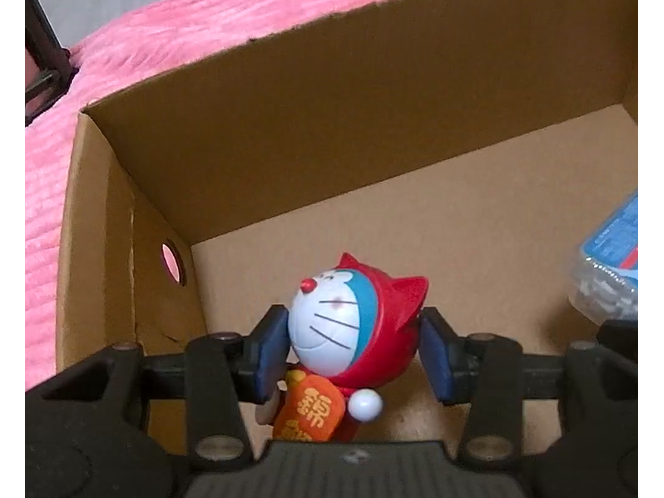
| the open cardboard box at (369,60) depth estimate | 20.4 cm |
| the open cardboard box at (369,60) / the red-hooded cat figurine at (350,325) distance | 13.3 cm |
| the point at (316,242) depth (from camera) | 27.7 cm |
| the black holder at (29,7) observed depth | 35.7 cm |
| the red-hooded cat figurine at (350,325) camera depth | 13.2 cm |
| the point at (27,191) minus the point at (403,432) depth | 14.3 cm |
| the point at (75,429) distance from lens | 6.2 cm |
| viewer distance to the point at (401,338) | 13.5 cm |
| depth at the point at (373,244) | 27.0 cm |
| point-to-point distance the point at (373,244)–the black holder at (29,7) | 43.3 cm |
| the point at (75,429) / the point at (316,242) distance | 22.0 cm |
